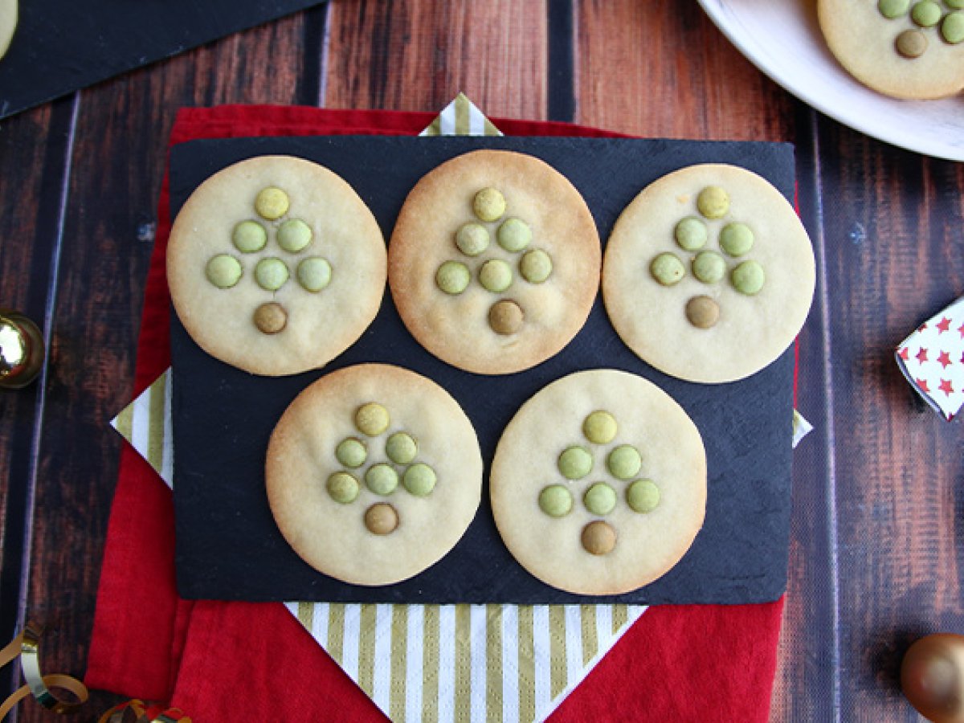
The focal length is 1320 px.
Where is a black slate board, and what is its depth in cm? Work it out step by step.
Location: (479, 561)
Opposite edges: (175, 411), (787, 392)
Apparent size = √((787 − 175)² + (411 − 392)²) = 612 px
Actual size ≈ 23.2 cm
Distance from the camera = focal length × actual size / apparent size = 1320 × 23.2 / 612 = 50.0 cm
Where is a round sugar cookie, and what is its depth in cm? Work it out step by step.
Location: (599, 483)
Opposite edges: (569, 591), (631, 375)
Apparent size = √((631 − 569)² + (591 − 375)²) = 225 px
Actual size ≈ 8.4 cm
Distance from the camera = focal length × actual size / apparent size = 1320 × 8.4 / 225 = 49.3 cm
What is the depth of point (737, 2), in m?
0.54
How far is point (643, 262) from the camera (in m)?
0.50
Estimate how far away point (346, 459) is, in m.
0.49
